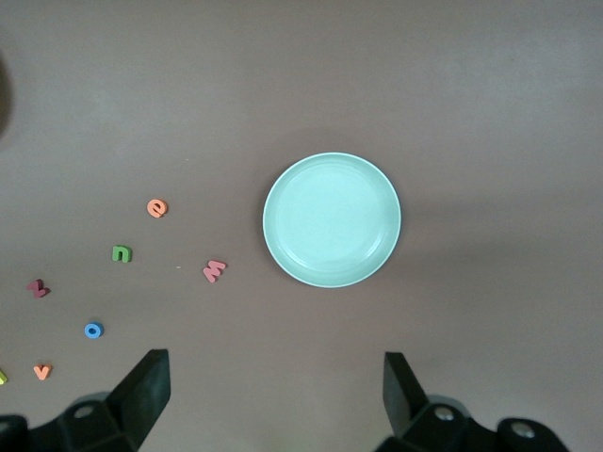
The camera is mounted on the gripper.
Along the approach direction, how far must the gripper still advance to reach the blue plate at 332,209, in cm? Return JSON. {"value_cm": 38.3}
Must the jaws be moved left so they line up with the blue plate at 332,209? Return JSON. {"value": false}
